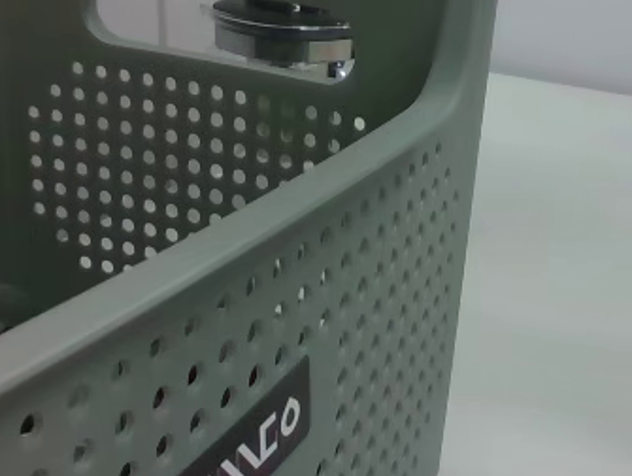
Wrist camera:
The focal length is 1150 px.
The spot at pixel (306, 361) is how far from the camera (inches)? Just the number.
10.0
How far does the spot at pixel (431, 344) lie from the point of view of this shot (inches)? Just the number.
13.4
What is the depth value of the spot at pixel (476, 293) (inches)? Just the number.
21.2
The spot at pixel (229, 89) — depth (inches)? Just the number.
16.6
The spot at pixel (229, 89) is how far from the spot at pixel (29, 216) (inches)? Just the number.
4.1
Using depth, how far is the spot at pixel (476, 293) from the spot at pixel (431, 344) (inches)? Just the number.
8.0
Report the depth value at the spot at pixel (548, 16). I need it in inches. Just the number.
35.0
